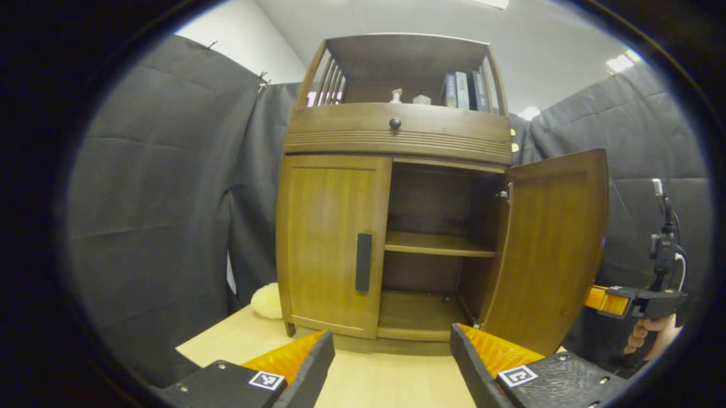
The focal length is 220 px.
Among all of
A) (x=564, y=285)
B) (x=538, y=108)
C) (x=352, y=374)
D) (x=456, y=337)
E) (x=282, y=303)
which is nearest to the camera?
(x=456, y=337)

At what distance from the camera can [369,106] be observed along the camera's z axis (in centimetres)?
51.6

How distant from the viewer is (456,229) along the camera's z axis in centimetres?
80.6

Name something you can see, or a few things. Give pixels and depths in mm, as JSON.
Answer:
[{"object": "wooden shoe cabinet", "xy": [395, 138], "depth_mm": 495}, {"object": "black vertical handle", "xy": [363, 262], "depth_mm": 466}, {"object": "light wooden table", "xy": [388, 383], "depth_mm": 350}]

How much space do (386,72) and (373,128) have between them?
503 mm

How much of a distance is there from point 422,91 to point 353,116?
476 millimetres

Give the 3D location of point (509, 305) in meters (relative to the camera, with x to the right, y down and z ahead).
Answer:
(0.301, 0.237, 0.330)

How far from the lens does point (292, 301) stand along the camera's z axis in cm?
53.9

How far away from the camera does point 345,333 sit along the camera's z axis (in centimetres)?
50.8

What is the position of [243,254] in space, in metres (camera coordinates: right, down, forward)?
(-0.667, 0.297, 1.039)

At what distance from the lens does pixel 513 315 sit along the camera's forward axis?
299 mm

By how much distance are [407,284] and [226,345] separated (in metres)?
0.769

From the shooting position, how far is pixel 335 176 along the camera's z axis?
514mm

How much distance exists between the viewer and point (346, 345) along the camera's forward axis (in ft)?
1.747

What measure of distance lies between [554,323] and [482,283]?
33.4 cm

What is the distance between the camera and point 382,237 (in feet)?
1.594

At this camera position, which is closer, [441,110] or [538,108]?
[441,110]
